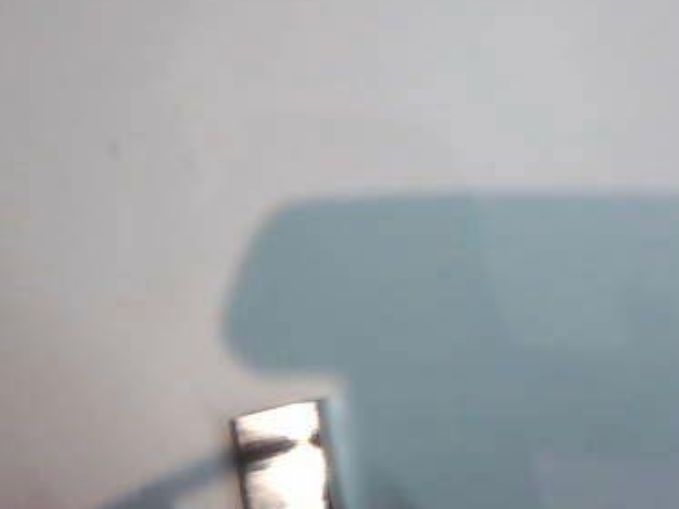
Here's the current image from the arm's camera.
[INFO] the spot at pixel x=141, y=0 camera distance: 13.2 cm
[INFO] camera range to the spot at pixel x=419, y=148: 12.3 cm
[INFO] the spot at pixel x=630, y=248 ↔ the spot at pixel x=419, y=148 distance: 3.4 cm
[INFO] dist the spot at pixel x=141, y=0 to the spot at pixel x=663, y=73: 8.2 cm
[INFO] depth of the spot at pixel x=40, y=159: 13.0 cm
